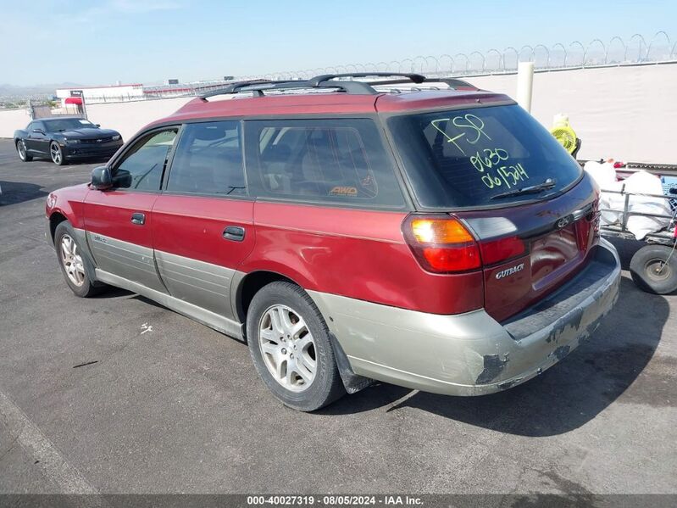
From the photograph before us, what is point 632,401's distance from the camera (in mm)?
3436

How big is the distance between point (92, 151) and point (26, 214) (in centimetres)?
753

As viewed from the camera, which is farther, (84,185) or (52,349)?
(84,185)

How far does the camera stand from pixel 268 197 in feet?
11.3

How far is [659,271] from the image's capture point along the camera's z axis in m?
4.98

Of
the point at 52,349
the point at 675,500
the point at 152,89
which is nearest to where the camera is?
the point at 675,500

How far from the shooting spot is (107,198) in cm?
486

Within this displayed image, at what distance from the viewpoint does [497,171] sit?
3.02m

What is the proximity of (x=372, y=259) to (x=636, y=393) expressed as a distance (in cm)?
198

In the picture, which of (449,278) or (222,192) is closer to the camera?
(449,278)

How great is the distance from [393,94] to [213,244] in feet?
4.95

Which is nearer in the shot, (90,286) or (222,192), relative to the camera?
(222,192)

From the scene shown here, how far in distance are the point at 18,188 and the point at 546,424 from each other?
13904 millimetres

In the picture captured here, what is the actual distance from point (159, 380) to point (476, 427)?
7.11 ft

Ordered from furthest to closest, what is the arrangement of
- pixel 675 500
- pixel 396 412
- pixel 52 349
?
pixel 52 349 → pixel 396 412 → pixel 675 500

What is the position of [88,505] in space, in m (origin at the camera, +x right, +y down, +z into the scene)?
(-1.22, 1.22, 2.79)

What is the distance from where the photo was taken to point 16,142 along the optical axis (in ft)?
65.5

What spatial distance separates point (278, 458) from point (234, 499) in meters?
0.36

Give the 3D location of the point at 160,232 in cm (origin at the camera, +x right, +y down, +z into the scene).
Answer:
(-131, -16, 421)

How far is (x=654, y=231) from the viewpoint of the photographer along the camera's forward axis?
5.06 m

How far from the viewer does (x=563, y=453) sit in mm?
2989

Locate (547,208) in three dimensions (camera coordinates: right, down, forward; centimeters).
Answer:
(110, -24, 302)

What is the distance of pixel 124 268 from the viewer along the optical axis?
481 centimetres
